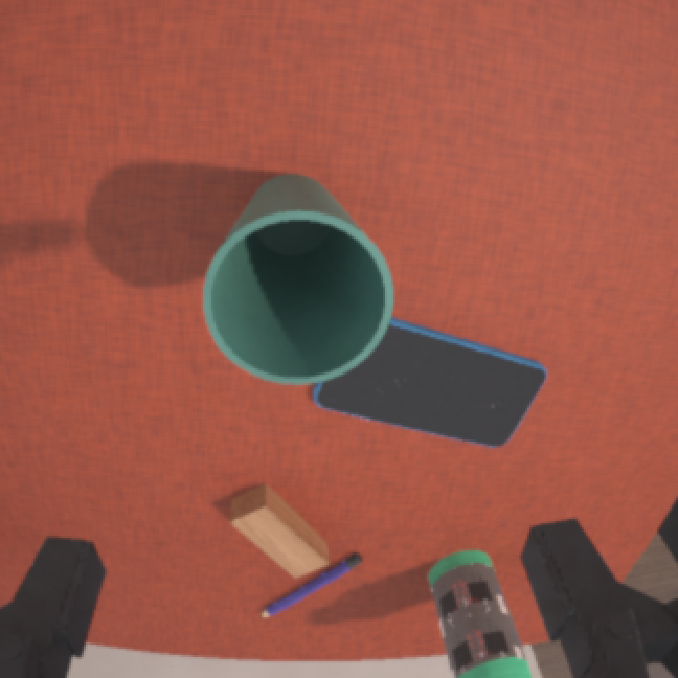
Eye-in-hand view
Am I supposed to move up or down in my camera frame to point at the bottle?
Down
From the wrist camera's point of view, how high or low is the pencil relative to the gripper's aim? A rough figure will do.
311 mm down
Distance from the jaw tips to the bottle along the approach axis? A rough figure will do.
123 mm
